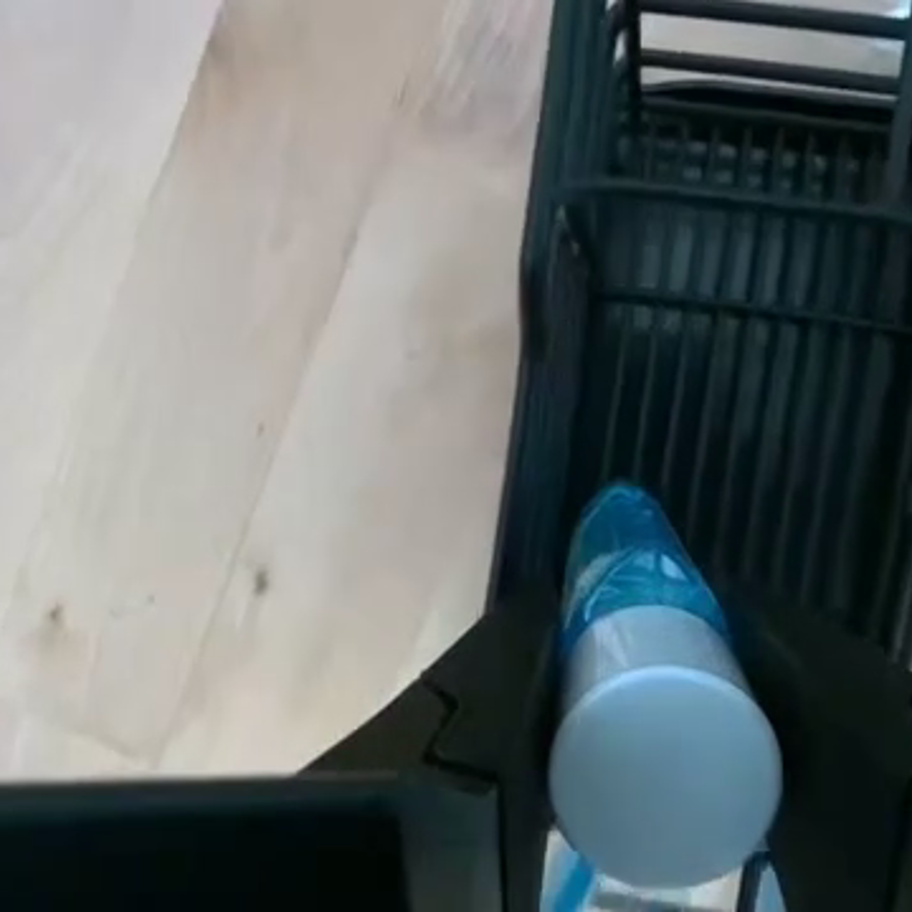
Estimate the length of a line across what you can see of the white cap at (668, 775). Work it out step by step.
Physical size ≈ 2.1 cm
Edges: (551, 775), (781, 775)
Size in the image = 781 − 551 = 230 px
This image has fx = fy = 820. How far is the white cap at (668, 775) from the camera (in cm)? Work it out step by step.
Distance from the camera = focal length × physical size ÷ size in the image = 820 × 2.1 ÷ 230 = 7.5 cm
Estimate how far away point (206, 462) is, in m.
0.189
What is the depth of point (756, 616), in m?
0.091
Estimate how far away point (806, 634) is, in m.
0.086
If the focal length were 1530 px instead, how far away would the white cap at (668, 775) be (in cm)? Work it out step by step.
Distance from the camera = focal length × physical size ÷ size in the image = 1530 × 2.1 ÷ 230 = 14.0 cm
